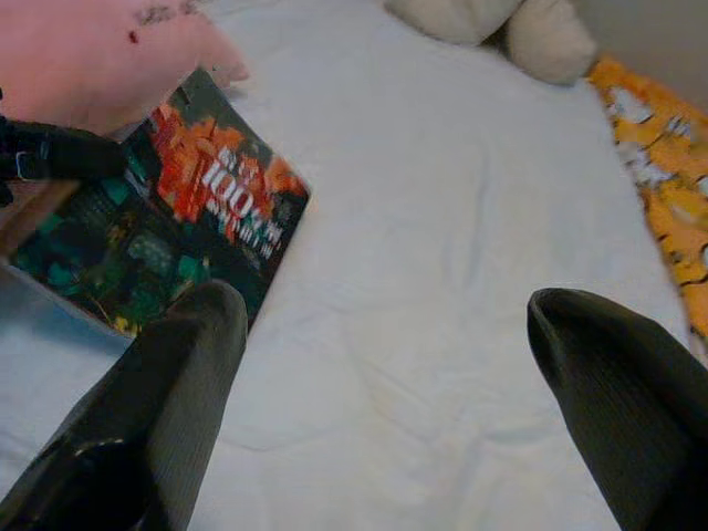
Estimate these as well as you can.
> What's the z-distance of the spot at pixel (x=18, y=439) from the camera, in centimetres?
23.6cm
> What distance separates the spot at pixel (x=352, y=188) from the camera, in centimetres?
48.2cm
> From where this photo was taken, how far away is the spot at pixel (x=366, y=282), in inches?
15.4in
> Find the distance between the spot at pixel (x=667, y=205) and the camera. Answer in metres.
0.711m
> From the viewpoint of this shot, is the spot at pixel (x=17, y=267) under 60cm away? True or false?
true
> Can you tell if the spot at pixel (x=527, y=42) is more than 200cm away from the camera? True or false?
false
